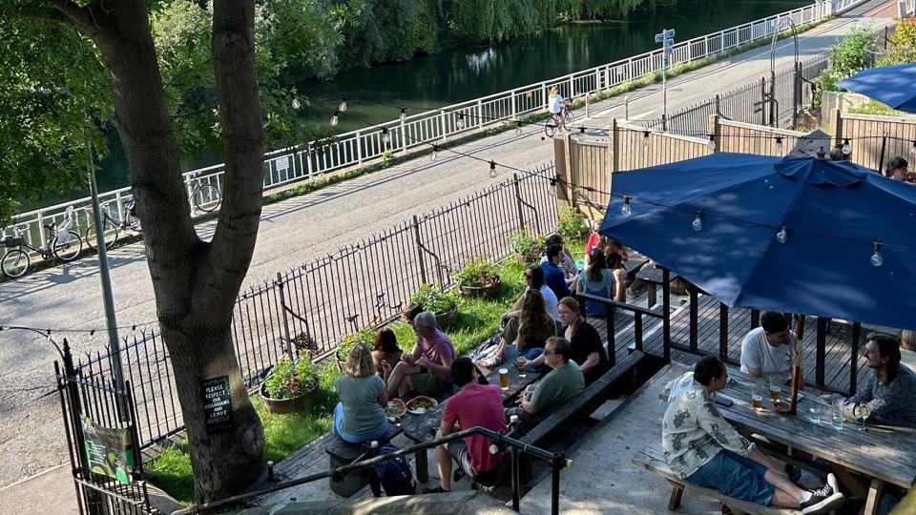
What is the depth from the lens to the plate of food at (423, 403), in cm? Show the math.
Edges: (407, 411), (434, 399)
True size across the view ≈ 30.2 cm
Size in the image = sqrt((434 - 407)^2 + (411 - 399)^2) = 30 px
Focal length ≈ 910 px
Depth = focal length * true size / size in the image = 910 * 30.2 / 30 = 916.1 cm
